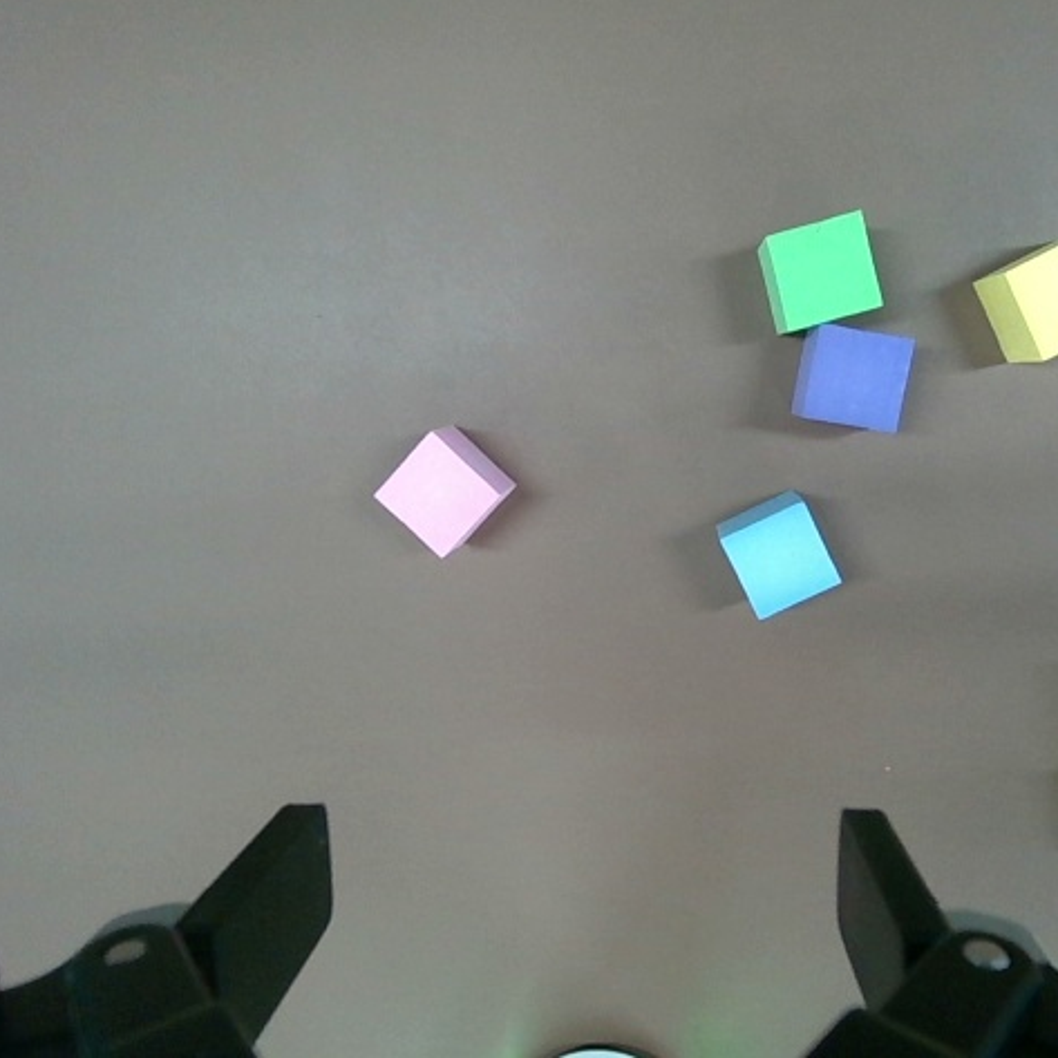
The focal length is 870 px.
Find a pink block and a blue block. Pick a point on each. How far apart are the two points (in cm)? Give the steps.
Pink block: pixel (448, 486), depth ≈ 57.4 cm
Blue block: pixel (777, 553), depth ≈ 56.4 cm
Difference across the image ≈ 22.0 cm
Depth difference = 57.4 - 56.4 = 1.0 cm
Total distance = √(difference across the image² + depth difference²) = √(22.0² + 1.0²) = 22.0 cm
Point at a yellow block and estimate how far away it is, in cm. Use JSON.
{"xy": [1056, 298], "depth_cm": 53.1}
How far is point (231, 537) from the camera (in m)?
0.643
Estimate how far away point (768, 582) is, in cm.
56.8
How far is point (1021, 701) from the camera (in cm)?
63.9
